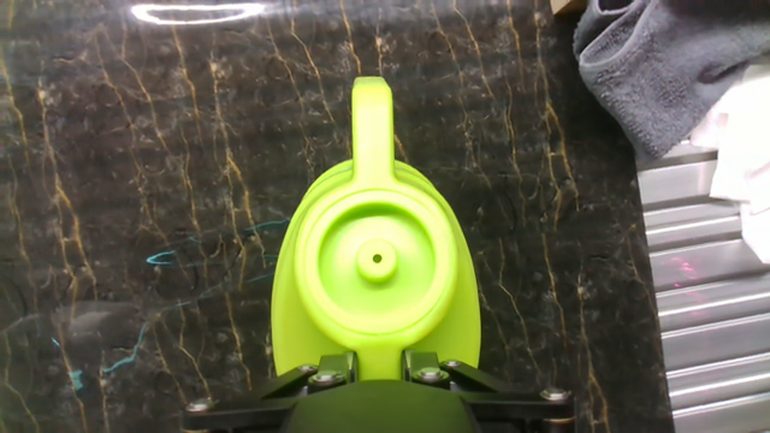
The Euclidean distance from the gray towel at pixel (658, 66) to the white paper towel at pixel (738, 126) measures 11.3cm.
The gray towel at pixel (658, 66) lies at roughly 46.9cm from the camera.
